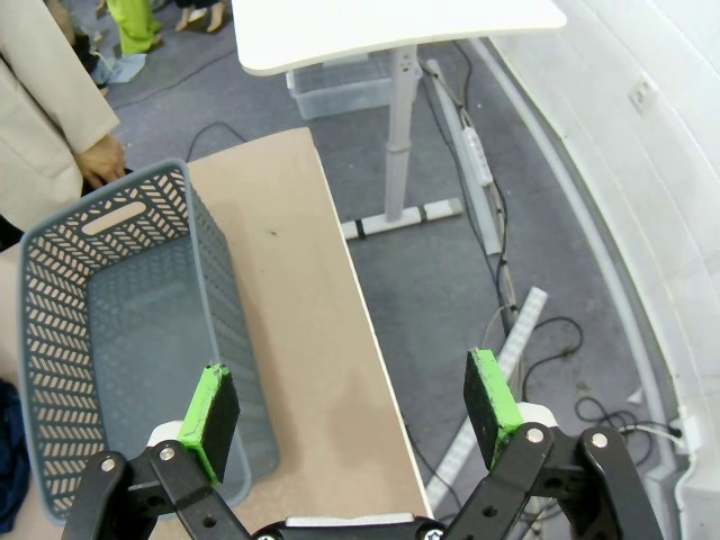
**how far away is the surface at <182, 482> from the camera in this shot**
8.0 centimetres

**depth of the surface at <671, 47>**
73.4 centimetres

**Which is nearer in depth, the surface at <425, 231> or the surface at <351, 395>?**
the surface at <351, 395>

**Report the depth value at the surface at <547, 431>.**
8.9 centimetres

